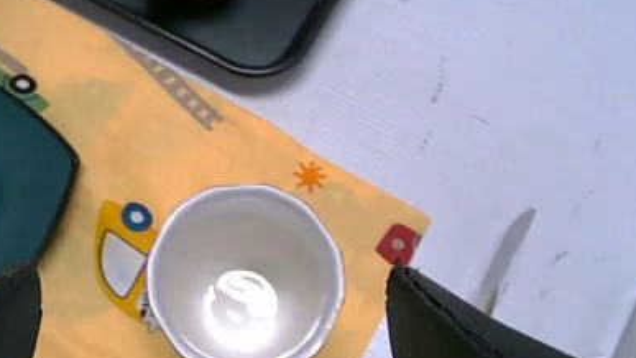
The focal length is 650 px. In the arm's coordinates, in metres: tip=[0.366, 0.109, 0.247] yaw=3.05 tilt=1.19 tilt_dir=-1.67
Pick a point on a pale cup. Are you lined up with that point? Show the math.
Pale cup: at (244, 281)
Where the gripper would land if it went straight down: (221, 339)
Offset right in the image ≈ 0.010 m
Offset up in the image ≈ 0.025 m
Image right, in the arm's axes = (cos(yaw), sin(yaw)) = (cos(3.05), sin(3.05)) = (-0.996, 0.091)
Image up, in the arm's axes = (-sin(yaw), cos(yaw)) = (-0.091, -0.996)
Move = offset right · image right + offset up · image up = 0.010 · (-0.996, 0.091) + 0.025 · (-0.091, -0.996) = (-0.012, -0.024) m
Target = tip + move = (0.366, 0.109) + (-0.012, -0.024) = (0.354, 0.085) m
Distance to move = √((-0.012)² + (-0.024)²) = 0.027 m
Lined up (within 0.02 m)? 0.027 ≥ 0.02, so no
